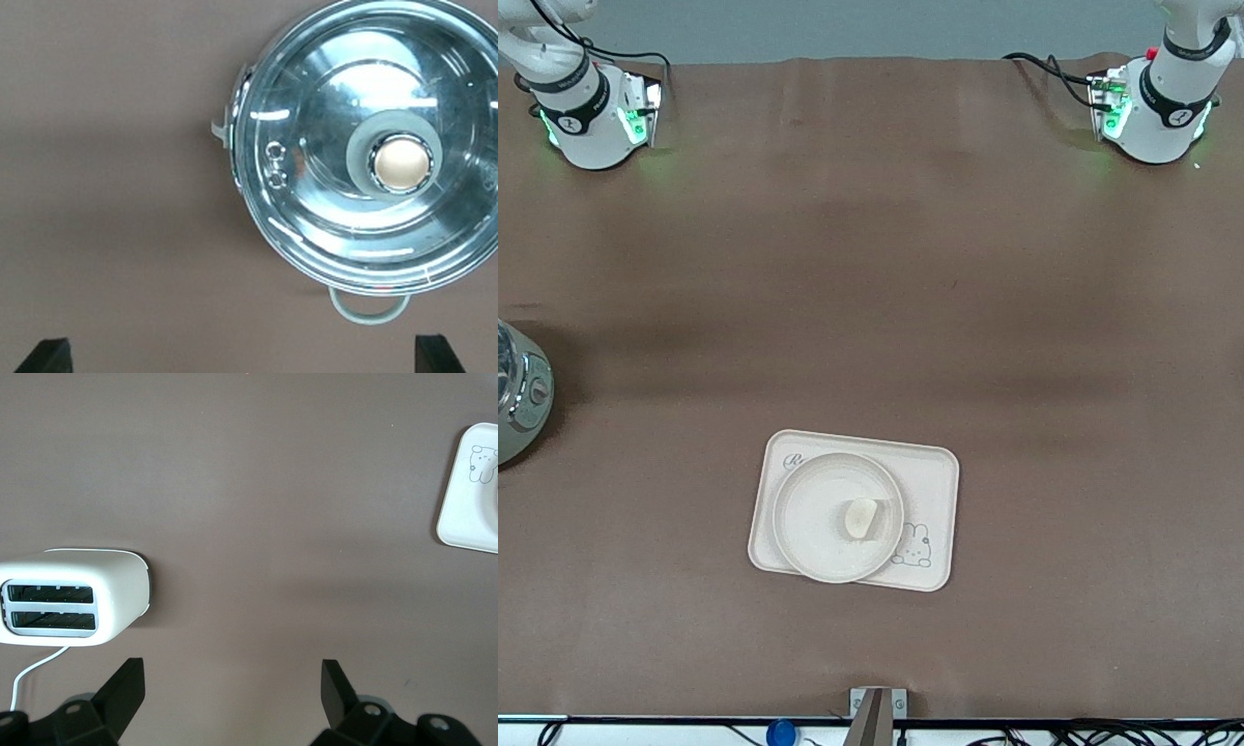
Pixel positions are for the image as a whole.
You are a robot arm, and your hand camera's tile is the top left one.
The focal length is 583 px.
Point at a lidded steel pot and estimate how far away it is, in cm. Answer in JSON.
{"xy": [385, 159], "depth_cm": 40.2}
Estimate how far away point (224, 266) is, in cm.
60.6
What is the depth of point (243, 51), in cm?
57.1
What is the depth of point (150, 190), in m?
0.593
